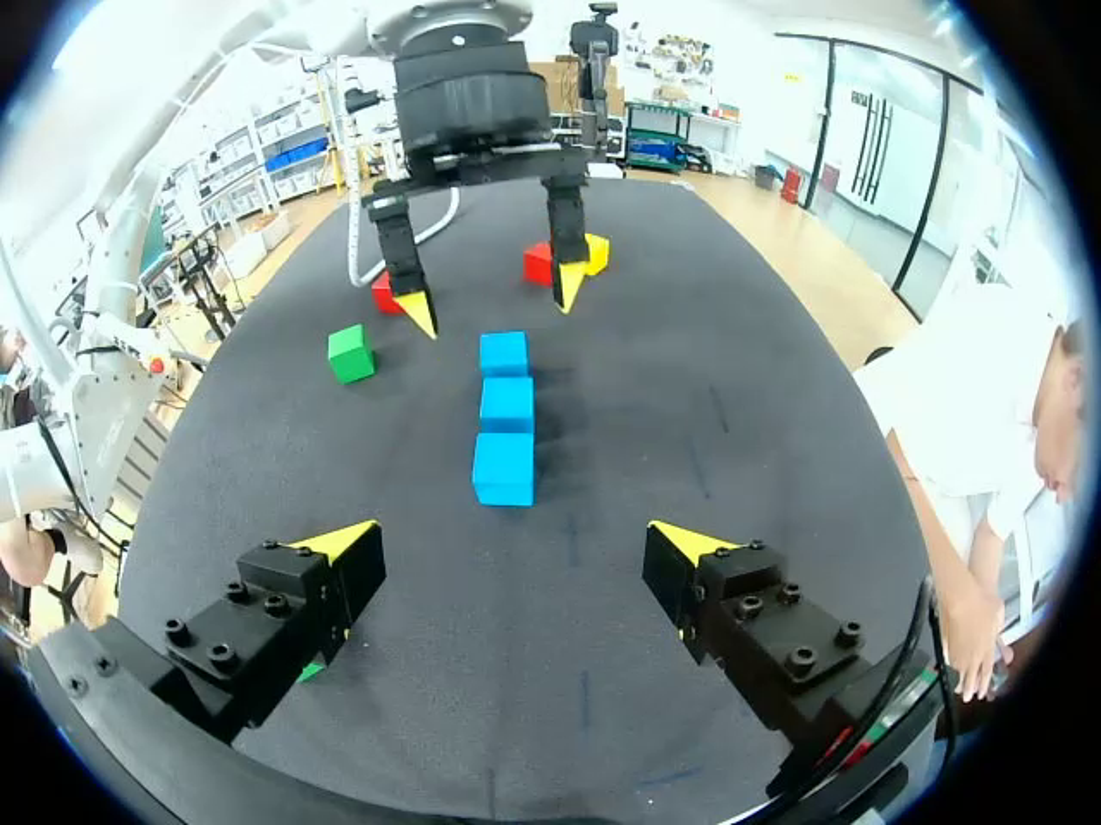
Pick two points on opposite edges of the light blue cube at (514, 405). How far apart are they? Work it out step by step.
Real size ≈ 3.0 cm
Endpoints: (480, 405), (534, 405)
Size in pixels = 534 - 480 = 54 px
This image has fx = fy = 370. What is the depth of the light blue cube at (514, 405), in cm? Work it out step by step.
Depth = focal length · real size / size in pixels = 370 · 3.0 / 54 = 20.6 cm
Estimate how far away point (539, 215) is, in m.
0.445
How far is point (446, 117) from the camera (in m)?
0.104
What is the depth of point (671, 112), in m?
2.710
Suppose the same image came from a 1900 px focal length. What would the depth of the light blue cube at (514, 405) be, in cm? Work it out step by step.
Depth = focal length · real size / size in pixels = 1900 · 3.0 / 54 = 105.6 cm
